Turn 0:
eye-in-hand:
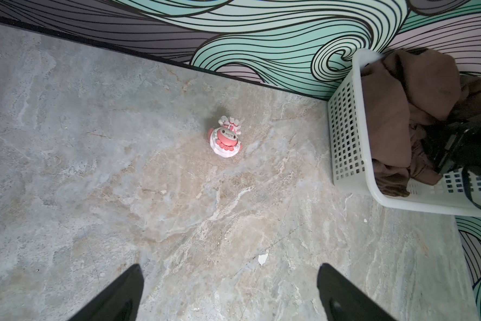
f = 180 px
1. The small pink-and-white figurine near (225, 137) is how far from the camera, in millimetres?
287
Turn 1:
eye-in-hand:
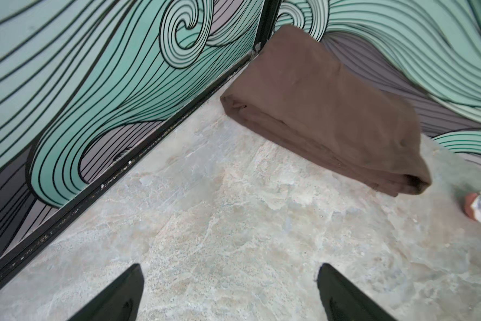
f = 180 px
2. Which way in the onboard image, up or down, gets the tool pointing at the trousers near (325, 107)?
up
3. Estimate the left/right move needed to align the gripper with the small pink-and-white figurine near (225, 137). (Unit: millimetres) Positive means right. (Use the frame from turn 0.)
-5
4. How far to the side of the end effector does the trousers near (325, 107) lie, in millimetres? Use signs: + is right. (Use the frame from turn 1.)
+177
